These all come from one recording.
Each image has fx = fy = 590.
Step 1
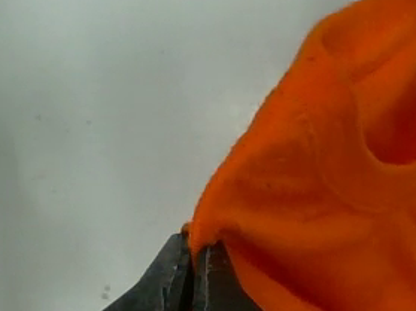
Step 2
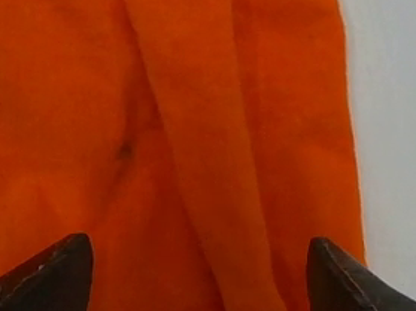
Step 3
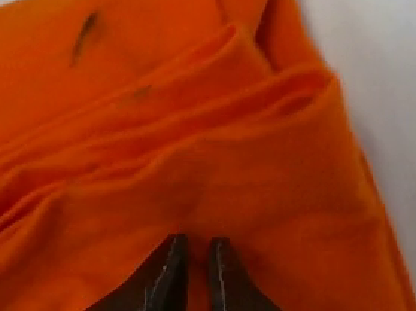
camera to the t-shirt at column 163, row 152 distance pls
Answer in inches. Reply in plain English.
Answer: Along the camera's viewing axis, the t-shirt at column 163, row 152 is 5.3 in out.
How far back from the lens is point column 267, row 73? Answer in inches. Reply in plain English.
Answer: Judging by eye, point column 267, row 73 is 5.4 in from the camera.
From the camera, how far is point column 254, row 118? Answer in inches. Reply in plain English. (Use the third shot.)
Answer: Along the camera's viewing axis, point column 254, row 118 is 5.3 in out.
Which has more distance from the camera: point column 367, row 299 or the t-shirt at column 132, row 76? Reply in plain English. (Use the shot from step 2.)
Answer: When the t-shirt at column 132, row 76 and point column 367, row 299 are compared by camera distance, the farther is the t-shirt at column 132, row 76.
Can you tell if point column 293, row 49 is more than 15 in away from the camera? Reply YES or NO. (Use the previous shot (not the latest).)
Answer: NO
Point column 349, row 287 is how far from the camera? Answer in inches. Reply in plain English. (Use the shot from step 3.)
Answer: The distance between the lens and point column 349, row 287 is 5.6 in.
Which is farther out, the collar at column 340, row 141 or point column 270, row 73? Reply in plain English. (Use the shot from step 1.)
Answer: Looking at the collar at column 340, row 141 and point column 270, row 73, the one further back is point column 270, row 73.
